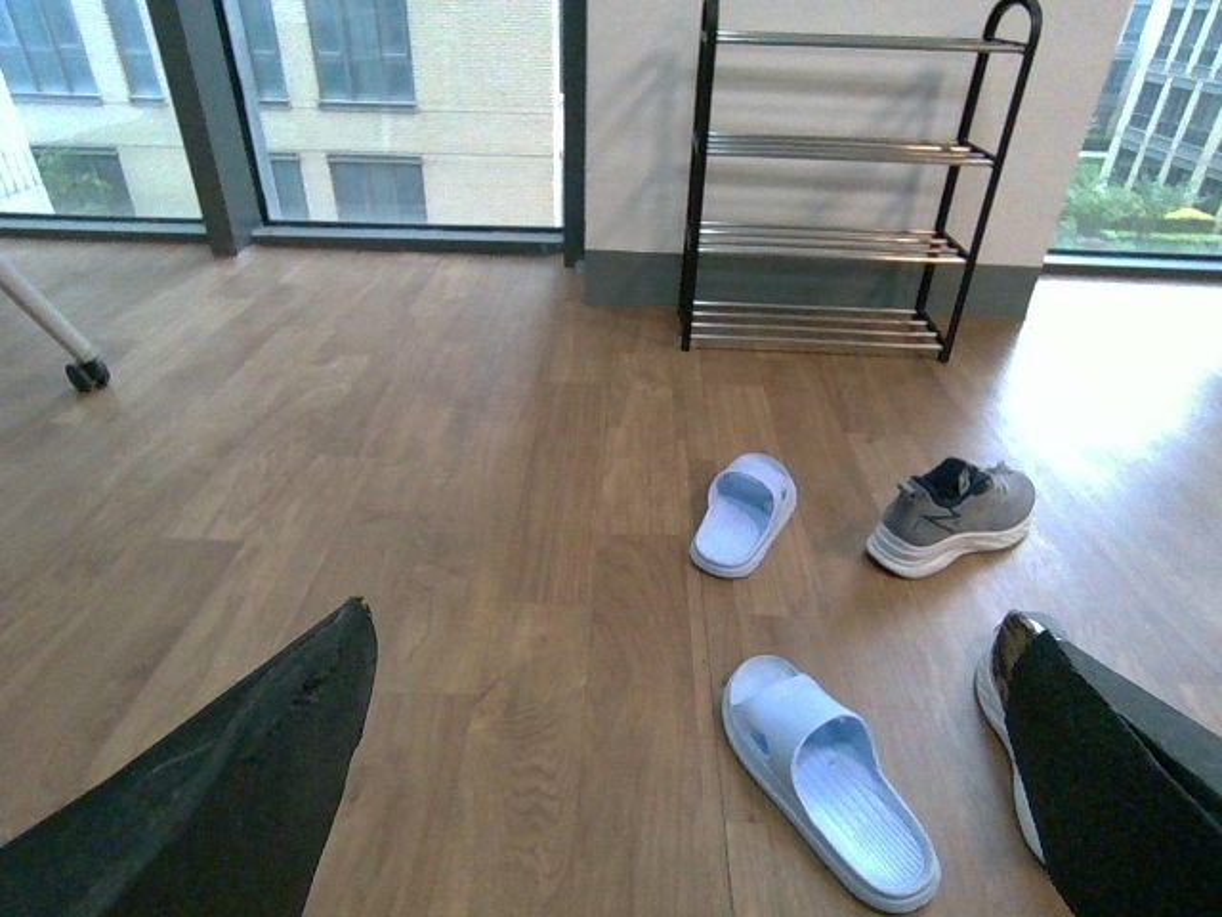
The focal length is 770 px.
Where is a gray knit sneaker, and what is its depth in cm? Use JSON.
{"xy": [957, 511], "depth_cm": 86.6}
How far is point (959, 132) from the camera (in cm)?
134.1
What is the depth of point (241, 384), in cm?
128.6
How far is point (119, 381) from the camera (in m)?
1.295
